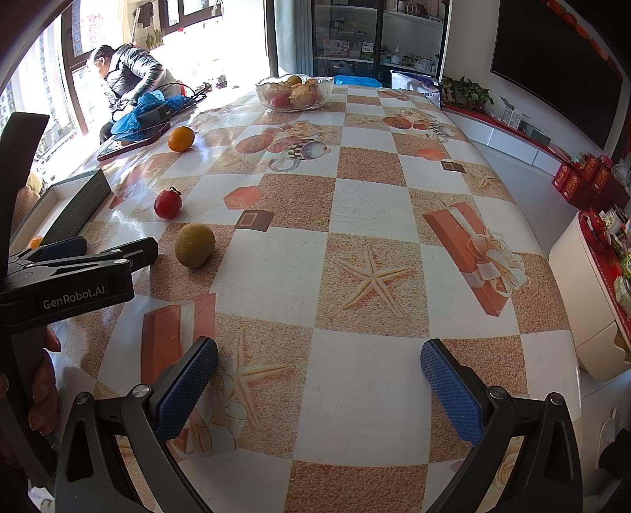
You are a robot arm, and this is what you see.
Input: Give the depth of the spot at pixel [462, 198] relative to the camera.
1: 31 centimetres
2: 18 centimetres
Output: 2: 18 centimetres
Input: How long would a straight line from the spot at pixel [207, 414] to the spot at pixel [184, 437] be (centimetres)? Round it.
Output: 2 centimetres
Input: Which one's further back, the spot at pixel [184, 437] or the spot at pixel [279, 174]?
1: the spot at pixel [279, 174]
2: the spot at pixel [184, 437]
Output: 1: the spot at pixel [279, 174]
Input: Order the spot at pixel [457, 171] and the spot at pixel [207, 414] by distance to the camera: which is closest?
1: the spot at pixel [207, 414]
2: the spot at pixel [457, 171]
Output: 1: the spot at pixel [207, 414]
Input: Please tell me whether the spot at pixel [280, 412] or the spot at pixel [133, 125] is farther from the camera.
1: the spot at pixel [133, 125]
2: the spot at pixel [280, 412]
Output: 1: the spot at pixel [133, 125]
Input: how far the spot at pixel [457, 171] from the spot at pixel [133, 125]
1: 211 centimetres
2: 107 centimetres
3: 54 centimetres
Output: 3: 54 centimetres
